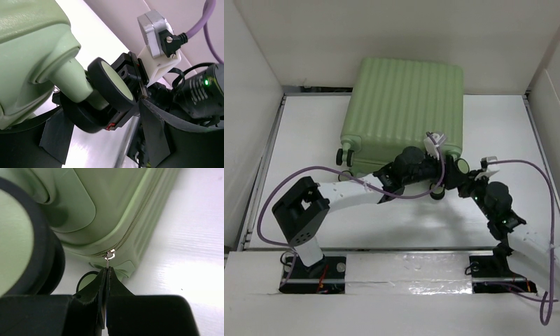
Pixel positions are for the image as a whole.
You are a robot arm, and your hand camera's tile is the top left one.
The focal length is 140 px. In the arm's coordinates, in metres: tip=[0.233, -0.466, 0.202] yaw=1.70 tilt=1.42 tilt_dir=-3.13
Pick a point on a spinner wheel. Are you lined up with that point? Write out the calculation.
Spinner wheel: at (113, 87)
Going straight down, the gripper lands at: (55, 128)
Error right in the image ≈ -0.020 m (measured parallel to the ground, though from here the point appears right of the landing spot)
Error up in the image ≈ -0.005 m (measured parallel to the ground, though from here the point appears above the landing spot)
Image right, in the arm's axes = (cos(yaw), sin(yaw)) = (cos(1.70), sin(1.70)) = (-0.129, 0.992)
Image up, in the arm's axes = (-sin(yaw), cos(yaw)) = (-0.992, -0.129)
Move = error right × image right + error up × image up = -0.020 × (-0.129, 0.992) + (-0.005) × (-0.992, -0.129) = (0.008, -0.019) m
Goal = tip + move = (0.233, -0.466) + (0.008, -0.019) = (0.241, -0.485) m
Distance to move = √(0.008² + (-0.019)²) = 0.021 m
Lined up (within 0.02 m)? 0.021 ≥ 0.02, so no
